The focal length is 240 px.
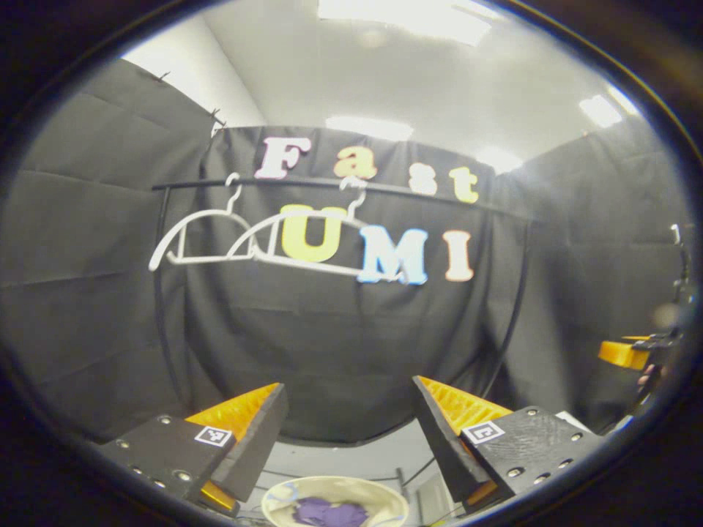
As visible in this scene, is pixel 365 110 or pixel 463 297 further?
pixel 365 110

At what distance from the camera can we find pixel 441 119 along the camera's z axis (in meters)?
2.471

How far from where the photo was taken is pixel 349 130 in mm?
1280

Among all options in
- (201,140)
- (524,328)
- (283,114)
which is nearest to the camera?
(524,328)

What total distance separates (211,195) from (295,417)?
1446mm

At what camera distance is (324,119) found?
113.06 inches

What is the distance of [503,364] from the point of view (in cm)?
88.8

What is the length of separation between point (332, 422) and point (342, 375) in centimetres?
35.1

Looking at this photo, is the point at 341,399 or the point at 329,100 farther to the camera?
the point at 329,100

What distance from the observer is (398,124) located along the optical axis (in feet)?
9.242

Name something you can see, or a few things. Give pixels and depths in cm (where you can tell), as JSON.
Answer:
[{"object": "black rail", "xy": [325, 183], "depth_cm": 43.3}, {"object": "pale round laundry hamper", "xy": [281, 492]}, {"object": "purple garment", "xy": [329, 512]}]

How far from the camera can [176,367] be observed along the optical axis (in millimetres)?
773

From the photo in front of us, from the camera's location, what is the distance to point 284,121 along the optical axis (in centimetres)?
289.4

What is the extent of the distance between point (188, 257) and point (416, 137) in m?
3.594

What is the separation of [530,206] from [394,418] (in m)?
1.571

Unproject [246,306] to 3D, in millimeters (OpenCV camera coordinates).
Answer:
(-513, 238, 1043)

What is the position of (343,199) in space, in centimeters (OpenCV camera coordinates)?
(-4.3, -38.9, 120.5)

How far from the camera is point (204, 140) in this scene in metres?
1.051
